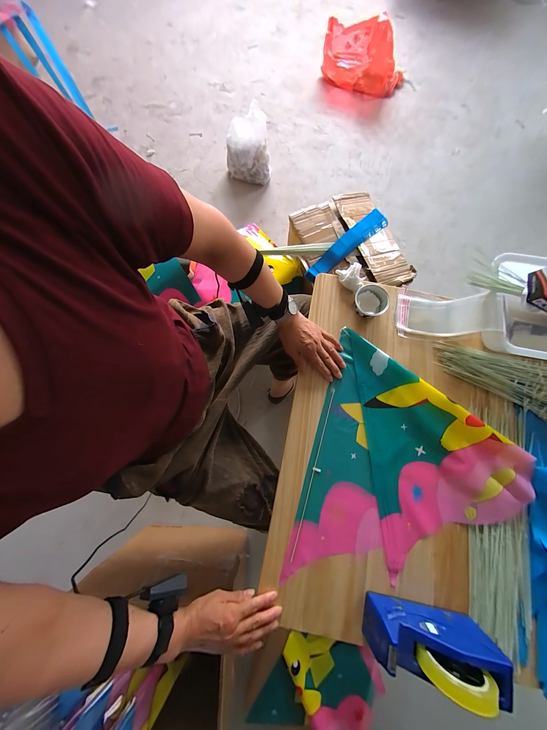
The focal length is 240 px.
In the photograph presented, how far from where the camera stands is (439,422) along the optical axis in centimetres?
54.8

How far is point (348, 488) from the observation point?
0.53 m

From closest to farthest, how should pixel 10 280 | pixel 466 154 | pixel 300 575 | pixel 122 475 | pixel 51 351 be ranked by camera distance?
1. pixel 10 280
2. pixel 51 351
3. pixel 122 475
4. pixel 300 575
5. pixel 466 154

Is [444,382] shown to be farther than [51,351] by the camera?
Yes

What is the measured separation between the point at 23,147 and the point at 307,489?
1.974ft

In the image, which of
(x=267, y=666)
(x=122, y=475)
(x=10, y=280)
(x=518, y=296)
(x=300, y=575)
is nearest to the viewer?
(x=10, y=280)

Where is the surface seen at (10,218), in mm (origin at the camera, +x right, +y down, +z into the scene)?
(-162, -90, 148)

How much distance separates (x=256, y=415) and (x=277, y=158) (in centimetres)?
154.1

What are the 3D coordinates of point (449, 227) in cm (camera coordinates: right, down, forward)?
(98.9, -77.0, 135.0)

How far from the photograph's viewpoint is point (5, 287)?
14.9cm

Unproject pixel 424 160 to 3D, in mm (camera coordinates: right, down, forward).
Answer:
(873, -1182, 1391)

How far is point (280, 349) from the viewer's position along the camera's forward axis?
2.230ft

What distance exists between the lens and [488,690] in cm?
35.6

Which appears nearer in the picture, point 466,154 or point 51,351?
point 51,351

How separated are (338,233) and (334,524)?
92.3 cm

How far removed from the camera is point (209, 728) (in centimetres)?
58.6

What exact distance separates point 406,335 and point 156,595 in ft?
2.39

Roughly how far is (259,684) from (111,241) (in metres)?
1.36

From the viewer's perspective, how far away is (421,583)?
0.49 meters

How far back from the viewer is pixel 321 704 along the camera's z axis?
795 mm

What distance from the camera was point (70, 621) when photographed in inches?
11.14

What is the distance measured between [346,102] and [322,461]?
2.28 m

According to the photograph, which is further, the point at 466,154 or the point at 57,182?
the point at 466,154
